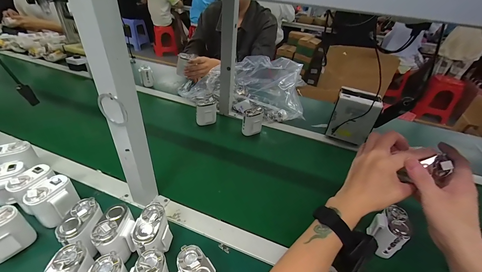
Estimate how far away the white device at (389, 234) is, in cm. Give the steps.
Edges: (366, 233), (404, 210)
Physical span ≈ 8.6 cm
Apparent span = √((404 - 366)² + (233 - 210)²) = 44 px
Focal length ≈ 210 px
Distance = focal length × physical span / apparent span = 210 × 8.6 / 44 = 41.0 cm
